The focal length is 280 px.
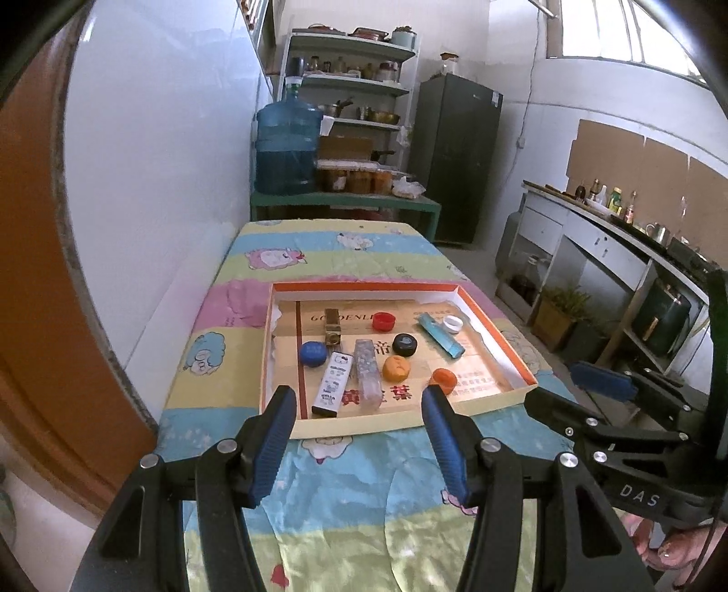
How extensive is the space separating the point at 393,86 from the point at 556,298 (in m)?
1.870

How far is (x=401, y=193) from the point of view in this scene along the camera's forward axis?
1.128 meters

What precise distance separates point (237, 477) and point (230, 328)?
30.8 centimetres

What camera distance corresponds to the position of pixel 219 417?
0.763 feet

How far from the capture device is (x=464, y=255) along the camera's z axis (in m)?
2.196

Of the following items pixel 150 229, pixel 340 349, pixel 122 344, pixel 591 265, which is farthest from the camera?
pixel 591 265

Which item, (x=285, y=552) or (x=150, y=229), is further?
(x=150, y=229)

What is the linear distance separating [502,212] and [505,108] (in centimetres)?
100.0

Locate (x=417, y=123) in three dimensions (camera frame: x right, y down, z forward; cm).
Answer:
(46.2, -160.2, 184.9)

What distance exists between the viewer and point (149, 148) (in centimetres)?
17.2

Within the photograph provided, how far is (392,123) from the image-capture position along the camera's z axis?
176.7 cm

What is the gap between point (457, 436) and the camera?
8.2cm

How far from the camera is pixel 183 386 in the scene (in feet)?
0.823

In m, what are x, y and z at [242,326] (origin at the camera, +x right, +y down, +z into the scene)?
(-0.156, 0.010, 0.346)

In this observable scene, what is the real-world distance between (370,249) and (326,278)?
0.183 m

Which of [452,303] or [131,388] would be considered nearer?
[131,388]

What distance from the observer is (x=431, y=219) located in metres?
1.187

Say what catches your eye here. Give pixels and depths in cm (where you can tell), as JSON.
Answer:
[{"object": "blue cap", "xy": [313, 353], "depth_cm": 30.0}, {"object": "red cap", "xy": [383, 321], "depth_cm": 37.0}, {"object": "white ring cap", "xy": [453, 324]}, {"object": "clear speckled box", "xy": [367, 376]}, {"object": "bright cartoon quilt", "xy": [364, 483], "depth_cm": 20.3}, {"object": "black cap", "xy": [405, 344], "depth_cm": 33.2}]
